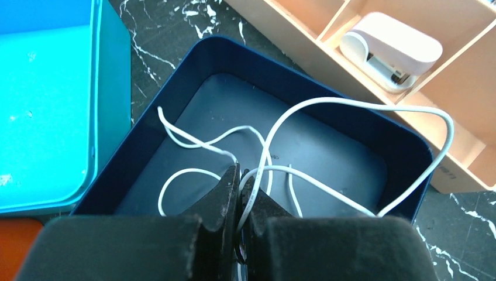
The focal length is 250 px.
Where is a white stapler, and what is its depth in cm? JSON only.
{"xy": [391, 51], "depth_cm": 17.9}
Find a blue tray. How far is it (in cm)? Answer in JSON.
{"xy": [66, 40], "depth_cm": 25.2}
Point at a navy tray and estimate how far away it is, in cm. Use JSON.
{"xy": [230, 89], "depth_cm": 23.4}
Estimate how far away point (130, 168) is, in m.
0.19
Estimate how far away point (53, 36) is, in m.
0.25
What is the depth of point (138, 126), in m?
0.17
